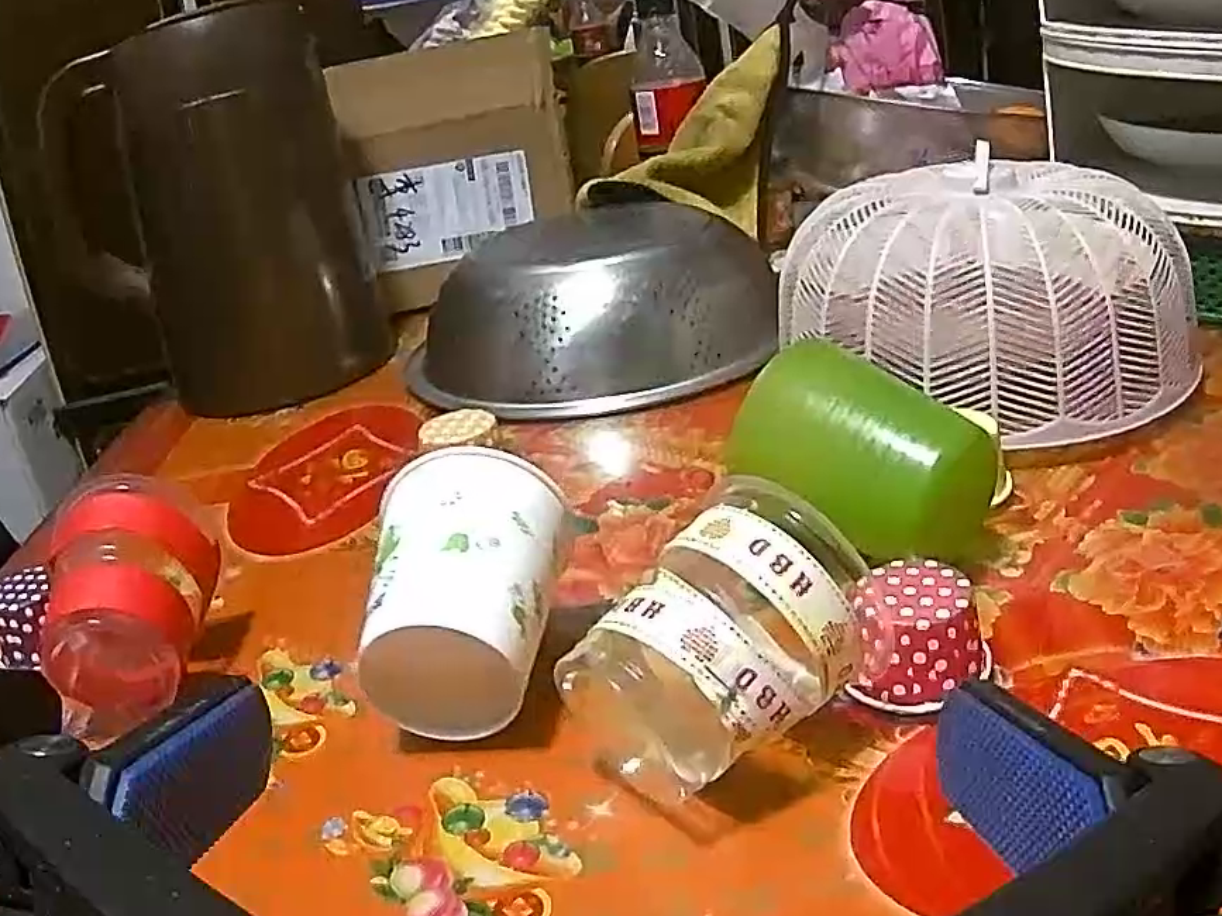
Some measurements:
In standard pixel coordinates, does the white paper cup near (467, 523) have a larger x-coordinate than the ribbed green plastic cup near (890, 467)?
A. no
B. yes
-> A
Sorting items by how far they are from the camera, farthest first, does the brown jug come after the ribbed green plastic cup near (890, 467)?
A. no
B. yes
-> A
If you numbered the white paper cup near (467, 523) and the brown jug from right to left, which would get number 1: the white paper cup near (467, 523) or the brown jug?
A. the white paper cup
B. the brown jug
-> A
Suppose a sound pulse were emitted from the camera. Which would it hit later, the brown jug or the white paper cup near (467, 523)?
A. the brown jug
B. the white paper cup
-> A
Which side of centre would the brown jug appear on in a copy of this photo wrongly mirrored left-to-right once, left or right?
A. right
B. left
-> A
Scanning the photo bottom row first and moving up, which gets encountered later, the ribbed green plastic cup near (890, 467) or the brown jug?
A. the brown jug
B. the ribbed green plastic cup
-> A
